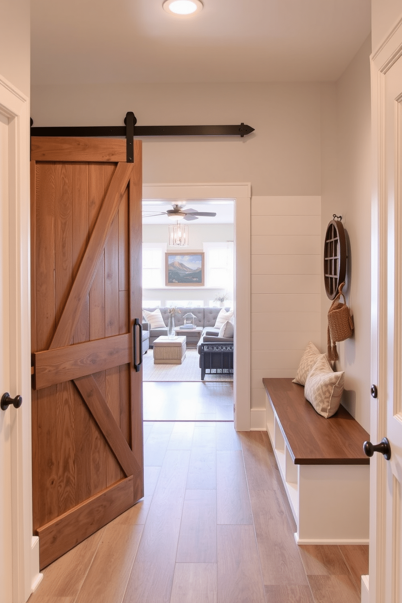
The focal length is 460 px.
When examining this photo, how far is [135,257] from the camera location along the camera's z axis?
2.71 m

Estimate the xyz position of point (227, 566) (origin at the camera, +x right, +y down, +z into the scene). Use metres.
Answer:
(0.12, 1.23, 2.14)

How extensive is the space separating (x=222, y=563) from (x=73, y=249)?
1695 millimetres

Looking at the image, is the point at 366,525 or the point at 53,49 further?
the point at 53,49

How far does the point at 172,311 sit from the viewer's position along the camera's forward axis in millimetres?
8820

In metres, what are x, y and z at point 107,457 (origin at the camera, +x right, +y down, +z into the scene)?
(-0.52, 0.87, 2.55)

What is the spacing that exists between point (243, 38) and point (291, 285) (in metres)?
1.88

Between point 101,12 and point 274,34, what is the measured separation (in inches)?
43.1

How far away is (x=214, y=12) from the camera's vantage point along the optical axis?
271 cm

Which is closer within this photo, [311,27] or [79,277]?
[79,277]

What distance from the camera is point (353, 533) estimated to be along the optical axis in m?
2.36

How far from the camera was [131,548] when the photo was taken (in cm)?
229

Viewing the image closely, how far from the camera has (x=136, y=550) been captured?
2.27 m

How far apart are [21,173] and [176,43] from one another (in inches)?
73.5

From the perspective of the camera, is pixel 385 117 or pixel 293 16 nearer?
pixel 385 117

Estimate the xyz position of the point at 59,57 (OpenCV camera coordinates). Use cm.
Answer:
(-101, -174, 328)

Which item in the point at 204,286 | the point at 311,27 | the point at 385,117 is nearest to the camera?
the point at 385,117

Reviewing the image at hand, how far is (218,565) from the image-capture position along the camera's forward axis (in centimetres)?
214

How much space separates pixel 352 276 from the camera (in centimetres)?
312

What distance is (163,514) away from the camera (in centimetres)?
262

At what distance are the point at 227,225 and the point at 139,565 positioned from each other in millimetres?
8808

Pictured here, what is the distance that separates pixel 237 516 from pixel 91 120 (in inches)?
123

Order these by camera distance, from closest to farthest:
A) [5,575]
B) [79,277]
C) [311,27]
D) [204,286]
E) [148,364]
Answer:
[5,575] → [79,277] → [311,27] → [148,364] → [204,286]
